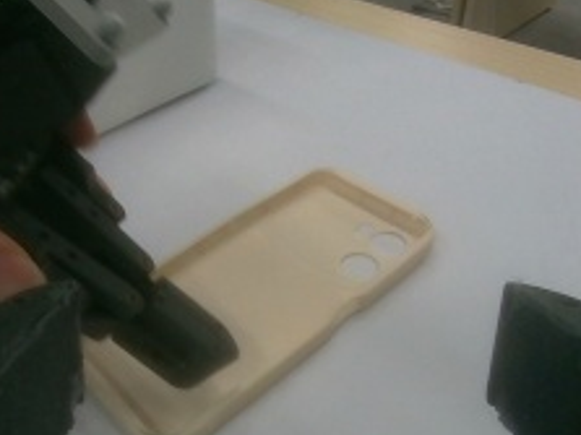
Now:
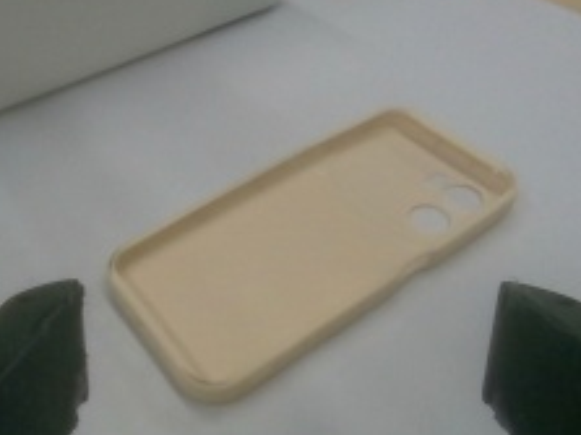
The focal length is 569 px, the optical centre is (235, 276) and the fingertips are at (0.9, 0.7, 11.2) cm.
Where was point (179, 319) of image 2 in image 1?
[132, 381]
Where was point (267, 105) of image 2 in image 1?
[206, 175]
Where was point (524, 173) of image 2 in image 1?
[440, 217]
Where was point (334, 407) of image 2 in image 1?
out of view
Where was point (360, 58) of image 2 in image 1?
[290, 125]
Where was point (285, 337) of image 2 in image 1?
[233, 388]
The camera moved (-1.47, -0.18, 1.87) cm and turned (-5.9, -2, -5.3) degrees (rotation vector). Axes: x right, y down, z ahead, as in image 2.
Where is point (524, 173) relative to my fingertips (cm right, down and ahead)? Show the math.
Match in image 1: (440, 217)
Lens distortion: small
Corrected for the turn = (440, 217) rotated by (5.9, 2, 5.3) degrees = (473, 177)
Parallax in x = 473 - 524 = -51 px
Pixels from centre = 473 - 235 = 238 px
Depth = (focal length * move right - pixels from centre * move ahead) / parallax = (569 * (-1.47) - 238 * 1.87) / (-51) = (-836.43 - 445.06) / (-51) = -1281.49 / (-51) = 25.1 cm
Right of the camera ≈ 12.9 cm
Down from the camera ≈ -4.6 cm
Offset = (right, down, depth) - fingertips = (12.9, -4.6, 25.1) - (0.9, 0.7, 11.2) = (12.0, -5.3, 13.9) cm
Between the fingers? no
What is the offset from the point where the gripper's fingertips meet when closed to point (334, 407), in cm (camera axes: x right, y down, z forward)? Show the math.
Match in image 1: out of view, so can't triangulate
Depth by eye ≈ 19.4 cm
Right of the camera = (x - centre x) * depth / focal length = (334 - 235) * 19.4 / 569 = 3.4 cm
Down from the camera = (y - centre y) * depth / focal length = (407 - 276) * 19.4 / 569 = 4.5 cm
Offset = (right, down, depth) - fingertips = (3.4, 4.5, 19.4) - (0.9, 0.7, 11.2) = (2.5, 3.8, 8.2) cm
Between the fingers? no
